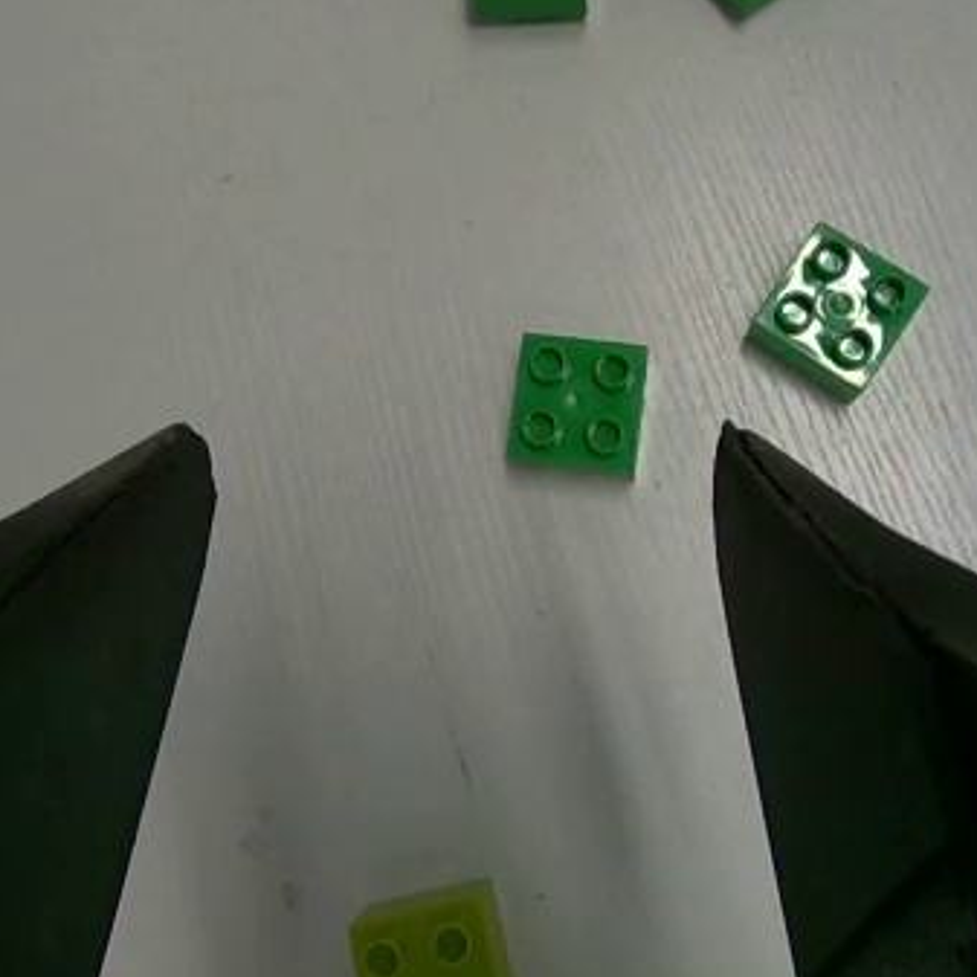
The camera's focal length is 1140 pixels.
Pretend the robot grabs the green lego at x=839, y=311 and brings it to the small green brick at x=433, y=949. Does the gripper carry it left or right in the frame? left
Is the green lego at x=839, y=311 over 7 centimetres wide? Return a boolean. false
Compared to the small green brick at x=433, y=949, is the green lego at x=839, y=311 down or up on screen? up
